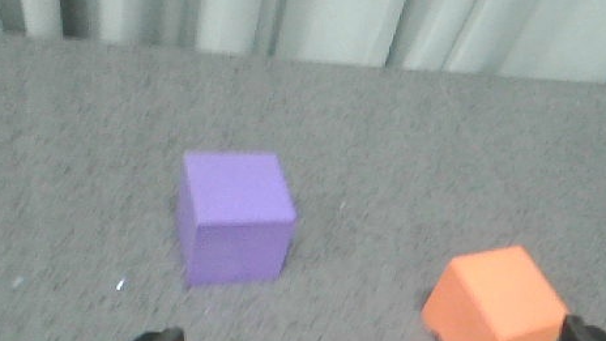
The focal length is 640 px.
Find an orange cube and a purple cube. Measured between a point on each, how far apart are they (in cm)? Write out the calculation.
Orange cube: pixel (494, 311), depth ~ 39.0 cm
Purple cube: pixel (235, 213), depth ~ 38.5 cm
Gap in the image plane ~ 16.7 cm
Depth gap = 39.0 - 38.5 = 0.5 cm
Total distance = sqrt(gap in the image plane**2 + depth gap**2) = sqrt(16.7**2 + 0.5**2) = 16.7 cm
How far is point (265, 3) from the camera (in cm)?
61.3
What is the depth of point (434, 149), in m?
0.593
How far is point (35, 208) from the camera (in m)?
0.422
